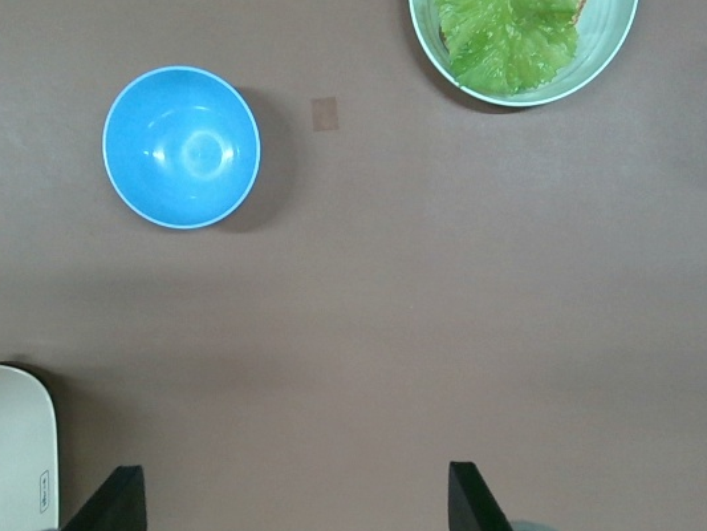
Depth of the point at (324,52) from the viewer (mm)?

476 millimetres

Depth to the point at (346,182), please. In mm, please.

490 millimetres

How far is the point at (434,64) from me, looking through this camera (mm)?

480 millimetres

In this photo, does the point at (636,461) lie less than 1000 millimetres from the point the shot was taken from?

Yes

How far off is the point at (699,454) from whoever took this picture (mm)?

530 millimetres

